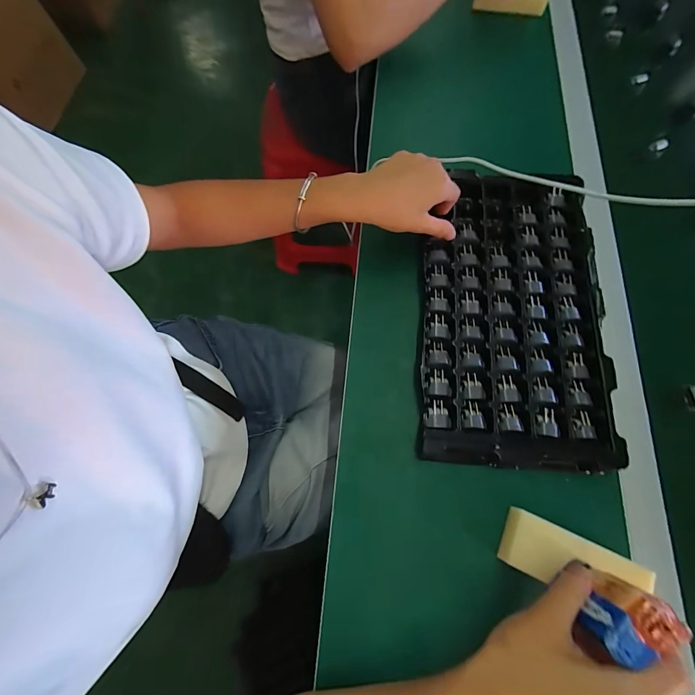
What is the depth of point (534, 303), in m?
0.373
